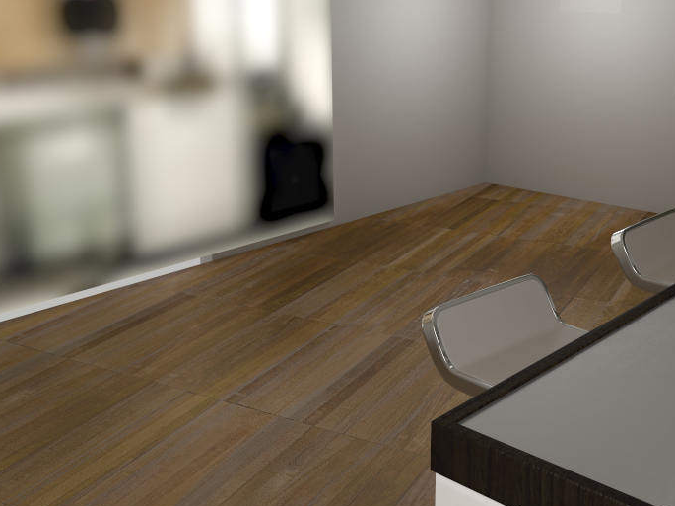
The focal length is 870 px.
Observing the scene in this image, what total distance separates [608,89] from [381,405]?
3551 millimetres

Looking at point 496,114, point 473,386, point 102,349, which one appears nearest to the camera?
point 473,386

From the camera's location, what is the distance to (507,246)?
17.2 feet

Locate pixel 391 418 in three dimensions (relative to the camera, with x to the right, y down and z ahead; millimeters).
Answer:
(197, 602, 3225)

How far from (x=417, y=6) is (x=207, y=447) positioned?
12.4 feet

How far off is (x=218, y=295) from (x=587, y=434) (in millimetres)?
3744

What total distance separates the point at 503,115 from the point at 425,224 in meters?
1.40

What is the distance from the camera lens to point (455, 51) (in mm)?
6250

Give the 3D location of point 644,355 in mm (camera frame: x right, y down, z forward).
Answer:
(350, 116, 1005)

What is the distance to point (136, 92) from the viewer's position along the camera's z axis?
4414 millimetres

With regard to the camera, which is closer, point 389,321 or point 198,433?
point 198,433

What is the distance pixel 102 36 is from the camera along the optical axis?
4212mm

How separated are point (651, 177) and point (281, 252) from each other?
2.60 m

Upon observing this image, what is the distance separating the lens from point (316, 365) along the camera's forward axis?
3.67 meters

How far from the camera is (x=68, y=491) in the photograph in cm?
280

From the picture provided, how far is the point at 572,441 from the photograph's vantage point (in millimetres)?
826

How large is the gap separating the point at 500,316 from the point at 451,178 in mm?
4577

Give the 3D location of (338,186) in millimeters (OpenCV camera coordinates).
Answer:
(6, -430, 5660)

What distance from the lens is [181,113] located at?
183 inches

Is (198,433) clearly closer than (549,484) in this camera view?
No

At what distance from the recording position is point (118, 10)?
4.24 m

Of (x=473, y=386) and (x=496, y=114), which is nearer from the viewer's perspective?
(x=473, y=386)

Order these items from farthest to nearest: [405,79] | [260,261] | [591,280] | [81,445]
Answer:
[405,79] → [260,261] → [591,280] → [81,445]
